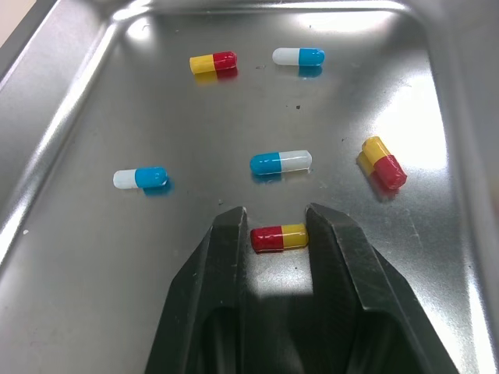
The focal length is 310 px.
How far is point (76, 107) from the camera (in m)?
0.138
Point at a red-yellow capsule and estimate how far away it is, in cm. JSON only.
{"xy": [288, 237], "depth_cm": 9.7}
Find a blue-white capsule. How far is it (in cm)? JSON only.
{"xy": [144, 177], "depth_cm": 11.0}
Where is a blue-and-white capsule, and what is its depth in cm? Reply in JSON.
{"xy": [274, 163], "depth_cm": 10.9}
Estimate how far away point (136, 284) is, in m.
0.096
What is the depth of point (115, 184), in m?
0.113
